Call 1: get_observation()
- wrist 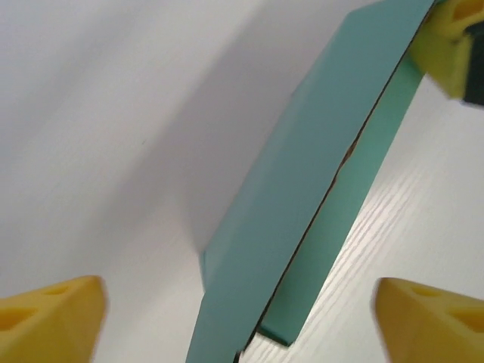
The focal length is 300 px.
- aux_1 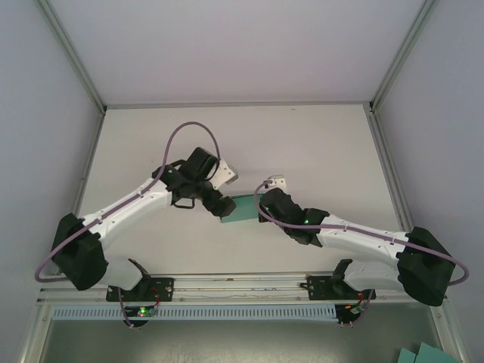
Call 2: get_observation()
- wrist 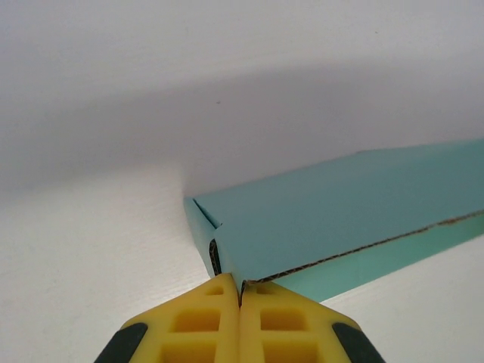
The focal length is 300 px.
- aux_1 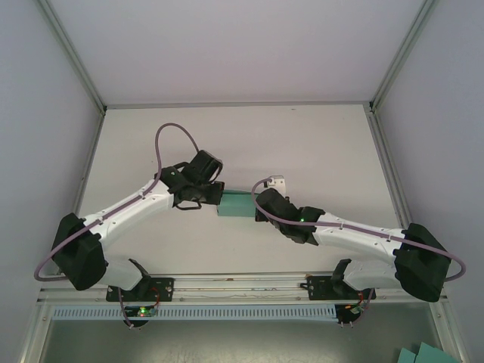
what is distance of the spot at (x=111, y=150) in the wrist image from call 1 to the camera Maybe 22.2 centimetres.
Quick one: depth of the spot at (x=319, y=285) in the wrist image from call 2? 23.5 centimetres, roughly.
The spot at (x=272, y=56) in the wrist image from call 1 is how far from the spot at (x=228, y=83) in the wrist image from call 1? 4.4 centimetres or so.
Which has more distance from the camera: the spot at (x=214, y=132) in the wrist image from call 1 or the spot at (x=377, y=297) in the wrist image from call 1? It would be the spot at (x=214, y=132) in the wrist image from call 1.
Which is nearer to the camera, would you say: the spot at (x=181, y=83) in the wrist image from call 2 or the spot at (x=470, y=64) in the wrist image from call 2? The spot at (x=181, y=83) in the wrist image from call 2 is in front.
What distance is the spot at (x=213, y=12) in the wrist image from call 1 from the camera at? 24.2 centimetres from the camera.
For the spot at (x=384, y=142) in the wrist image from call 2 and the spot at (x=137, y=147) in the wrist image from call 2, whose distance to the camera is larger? The spot at (x=384, y=142) in the wrist image from call 2, I'd say.
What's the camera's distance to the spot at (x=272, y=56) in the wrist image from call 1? Looks like 24.5 centimetres.
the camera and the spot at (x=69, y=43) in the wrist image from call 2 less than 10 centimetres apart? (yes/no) No
